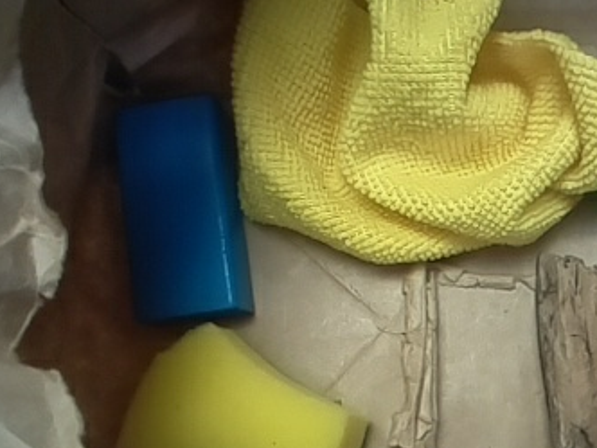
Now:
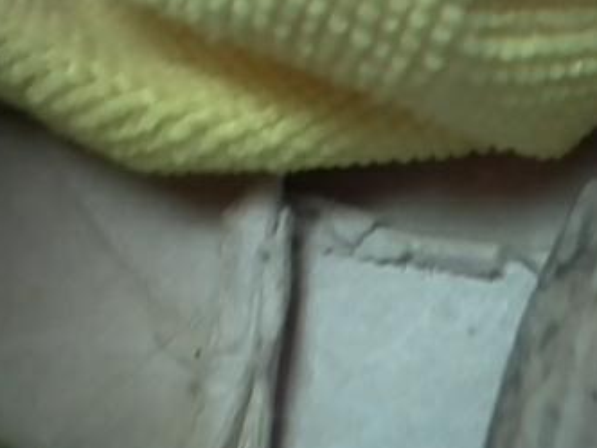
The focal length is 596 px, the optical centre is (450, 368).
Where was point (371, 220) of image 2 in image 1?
[460, 270]
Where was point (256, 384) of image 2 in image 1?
[428, 341]
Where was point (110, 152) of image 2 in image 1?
[372, 259]
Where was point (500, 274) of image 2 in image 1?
[514, 287]
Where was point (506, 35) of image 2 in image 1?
[525, 221]
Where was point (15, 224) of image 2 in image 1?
[293, 283]
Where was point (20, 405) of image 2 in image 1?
[317, 364]
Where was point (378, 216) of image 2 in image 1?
[462, 269]
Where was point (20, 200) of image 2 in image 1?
[293, 272]
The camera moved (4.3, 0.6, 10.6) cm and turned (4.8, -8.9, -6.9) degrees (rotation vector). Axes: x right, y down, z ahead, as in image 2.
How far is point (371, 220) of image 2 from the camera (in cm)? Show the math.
In image 1: (460, 270)
Lens distortion: small
With the camera's turn undone = (460, 270) rotated by (-4.8, 8.9, 6.9) degrees = (562, 327)
Parallax in x = 562 − 371 = 191 px
Pixels from centre = 562 − 450 = 112 px
Depth = (focal length × move right − pixels from centre × move ahead) / parallax = (596 × 4.3 − 112 × 10.6) / 191 = (2562.8 − 1187.2) / 191 = 1375.6 / 191 = 7.2 cm
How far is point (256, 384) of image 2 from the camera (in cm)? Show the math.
In image 1: (428, 341)
Lens distortion: small
With the camera's turn undone = (428, 341) rotated by (-4.8, 8.9, 6.9) degrees = (521, 394)
Parallax in x = 521 − 256 = 265 px
Pixels from centre = 521 − 450 = 71 px
Depth = (focal length × move right − pixels from centre × move ahead) / parallax = (596 × 4.3 − 71 × 10.6) / 265 = (2562.8 − 752.6) / 265 = 1810.2 / 265 = 6.8 cm
